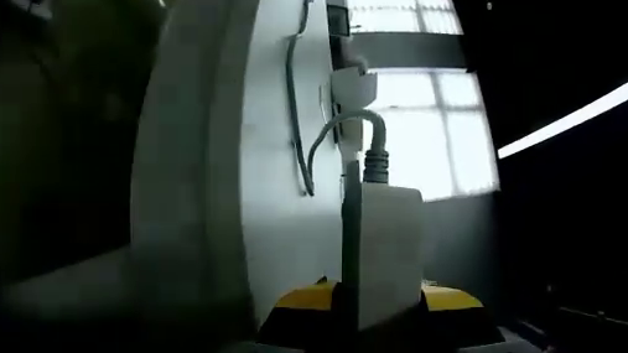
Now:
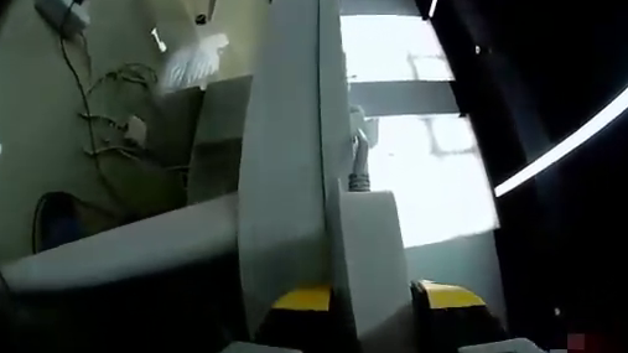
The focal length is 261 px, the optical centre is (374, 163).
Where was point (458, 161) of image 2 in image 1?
[463, 118]
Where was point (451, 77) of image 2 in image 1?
[460, 31]
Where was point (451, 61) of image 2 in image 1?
[460, 15]
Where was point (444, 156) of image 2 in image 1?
[448, 112]
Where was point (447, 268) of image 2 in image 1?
[444, 228]
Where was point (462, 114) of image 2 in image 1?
[469, 70]
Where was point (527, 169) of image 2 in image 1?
[530, 136]
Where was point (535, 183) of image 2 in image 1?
[536, 151]
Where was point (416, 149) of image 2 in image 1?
[420, 102]
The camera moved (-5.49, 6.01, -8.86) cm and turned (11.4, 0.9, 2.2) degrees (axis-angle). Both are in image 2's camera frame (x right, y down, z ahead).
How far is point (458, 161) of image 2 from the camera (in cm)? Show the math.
Match in image 1: (463, 118)
Lens distortion: small
With the camera's turn undone = (463, 118) rotated by (-11.4, -0.9, -2.2) degrees = (456, 167)
Disparity in y = 167 - 161 = 6 px, too small to triangulate
Depth: about 341.3 cm
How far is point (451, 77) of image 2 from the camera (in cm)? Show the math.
Match in image 1: (460, 31)
Lens distortion: too large to triangulate
Depth: about 400.8 cm
